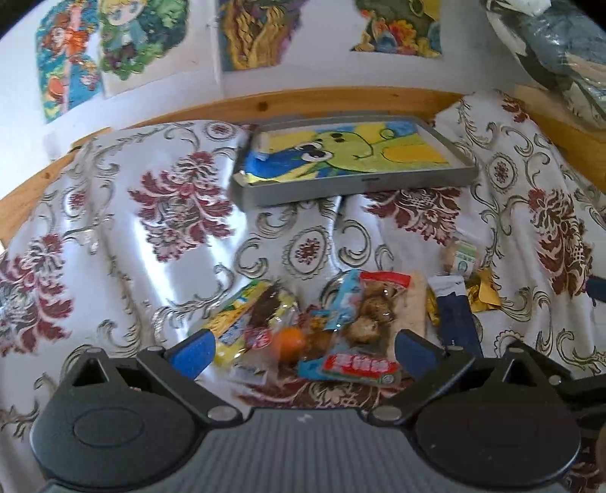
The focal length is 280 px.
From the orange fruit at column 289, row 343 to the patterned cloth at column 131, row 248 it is 0.22 meters.
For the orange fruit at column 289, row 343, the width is 0.03 meters.
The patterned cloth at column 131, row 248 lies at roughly 0.29 meters from the camera.
